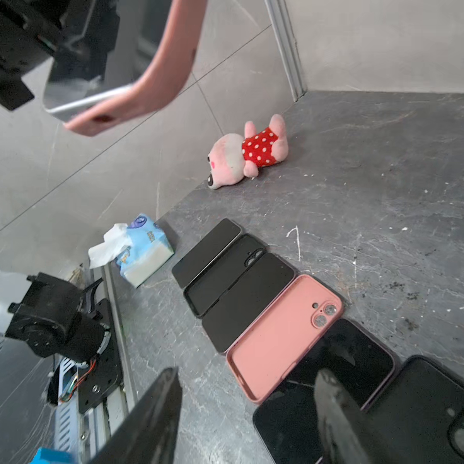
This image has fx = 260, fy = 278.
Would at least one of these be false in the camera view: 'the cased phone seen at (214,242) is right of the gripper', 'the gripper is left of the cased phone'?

yes

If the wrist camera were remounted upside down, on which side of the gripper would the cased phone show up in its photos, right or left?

right

